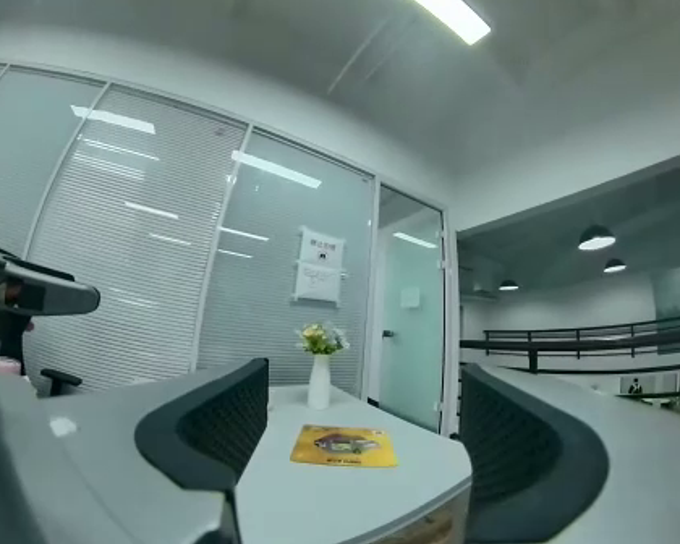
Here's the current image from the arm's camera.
From where the camera stands, is the spot at (373, 96) or the spot at (559, 276) closer?

The spot at (373, 96).

In this picture, how far from the camera is the spot at (557, 290) in metres?

About 4.12 meters.

What's the depth to the spot at (284, 164) in metres?

About 1.57 meters.

I'm checking: the spot at (369, 107) further than 4.2 meters from the camera?

No.

I need to know: is the spot at (578, 300) nearer the camera than the spot at (527, 321) is?

Yes.

